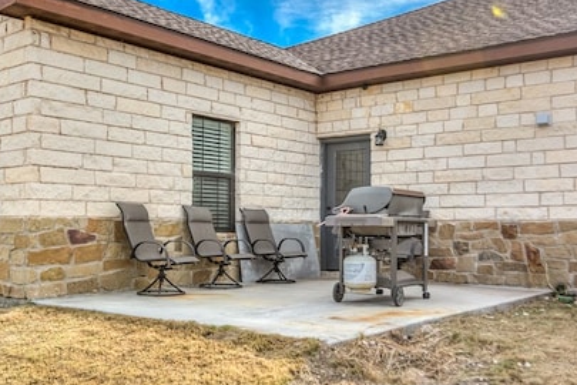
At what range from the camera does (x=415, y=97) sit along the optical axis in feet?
26.9

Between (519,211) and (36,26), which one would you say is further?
(519,211)

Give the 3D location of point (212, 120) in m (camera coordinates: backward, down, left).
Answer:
(-7.82, -0.90, 0.94)

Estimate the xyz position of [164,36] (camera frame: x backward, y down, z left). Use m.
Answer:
(-6.88, -1.71, 1.36)

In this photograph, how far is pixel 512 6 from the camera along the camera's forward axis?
897 centimetres

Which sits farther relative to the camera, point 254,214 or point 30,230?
point 254,214

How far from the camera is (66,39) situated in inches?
244

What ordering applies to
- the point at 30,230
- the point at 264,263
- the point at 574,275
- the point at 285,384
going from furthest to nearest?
the point at 264,263
the point at 574,275
the point at 30,230
the point at 285,384

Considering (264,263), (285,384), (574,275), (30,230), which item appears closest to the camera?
(285,384)

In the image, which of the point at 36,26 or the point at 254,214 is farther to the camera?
the point at 254,214

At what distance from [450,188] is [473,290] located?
1436mm

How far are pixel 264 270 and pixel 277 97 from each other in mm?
2387

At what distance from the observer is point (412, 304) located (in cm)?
572

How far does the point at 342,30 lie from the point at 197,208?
5.61 metres

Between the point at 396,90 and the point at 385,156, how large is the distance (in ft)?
2.90

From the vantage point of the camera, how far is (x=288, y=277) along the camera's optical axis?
326 inches

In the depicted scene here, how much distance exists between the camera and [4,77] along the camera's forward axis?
20.1ft

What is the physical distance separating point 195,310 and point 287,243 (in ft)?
11.4

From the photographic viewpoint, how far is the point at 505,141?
748 cm

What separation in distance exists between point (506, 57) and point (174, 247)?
4429 millimetres

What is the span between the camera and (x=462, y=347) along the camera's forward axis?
4.22 m

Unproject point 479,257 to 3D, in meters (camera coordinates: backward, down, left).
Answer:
(-7.60, 0.79, -2.32)

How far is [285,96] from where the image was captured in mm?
8792
